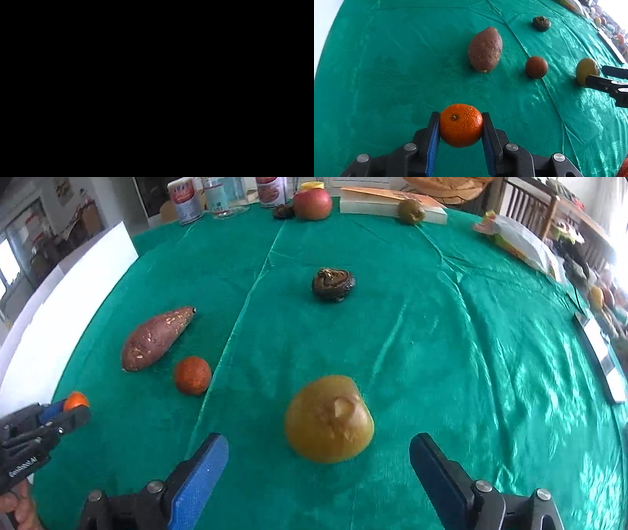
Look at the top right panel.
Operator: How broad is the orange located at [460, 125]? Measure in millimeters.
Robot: 30 millimeters.
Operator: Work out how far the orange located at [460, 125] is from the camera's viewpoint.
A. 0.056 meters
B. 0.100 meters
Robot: B
